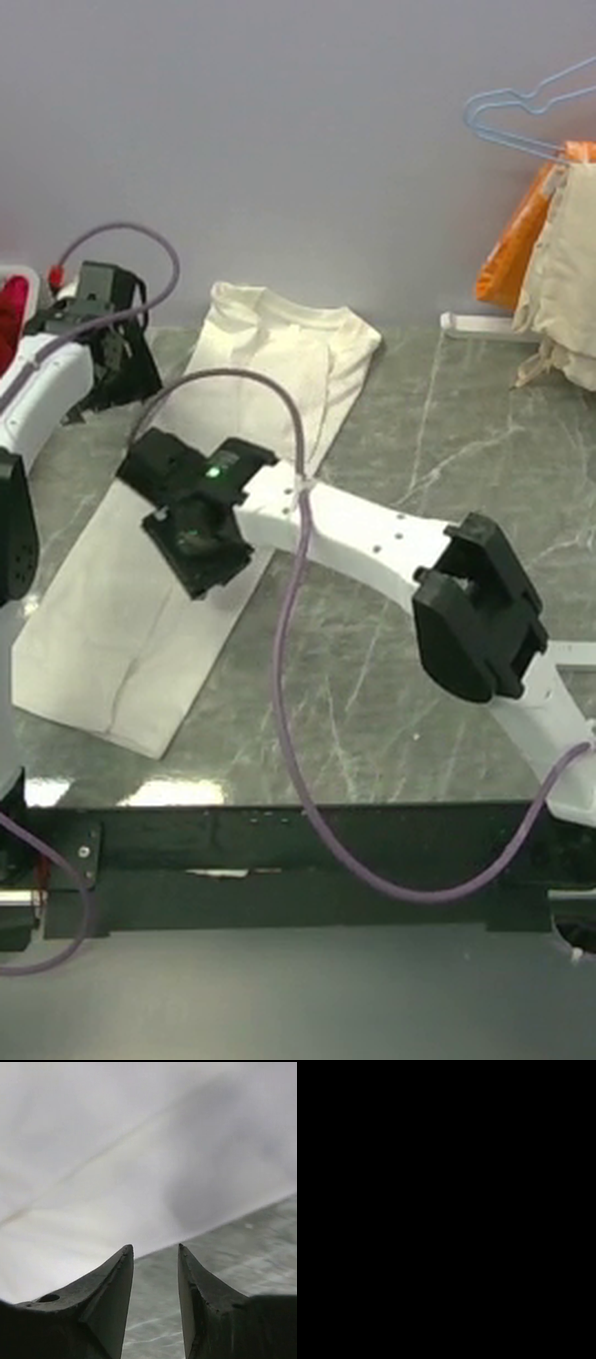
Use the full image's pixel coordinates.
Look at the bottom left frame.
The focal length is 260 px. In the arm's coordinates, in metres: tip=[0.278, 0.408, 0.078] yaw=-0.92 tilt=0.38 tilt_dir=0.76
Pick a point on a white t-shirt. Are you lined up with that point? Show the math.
White t-shirt: at (113, 1148)
Going straight down, the gripper lands at: (161, 1204)
Error right in the image ≈ -0.034 m
Error up in the image ≈ 0.044 m
Image right, in the arm's axes = (cos(yaw), sin(yaw)) = (cos(-0.92), sin(-0.92)) = (0.606, -0.796)
Image up, in the arm's axes = (-sin(yaw), cos(yaw)) = (0.796, 0.606)
Move = error right × image right + error up × image up = -0.034 × (0.606, -0.796) + 0.044 × (0.796, 0.606) = (0.014, 0.054) m
Goal = tip + move = (0.278, 0.408) + (0.014, 0.054) = (0.292, 0.462) m
Distance to move = √(0.014² + 0.054²) = 0.056 m
Lined up (within 0.02 m)? 0.056 ≥ 0.02, so no
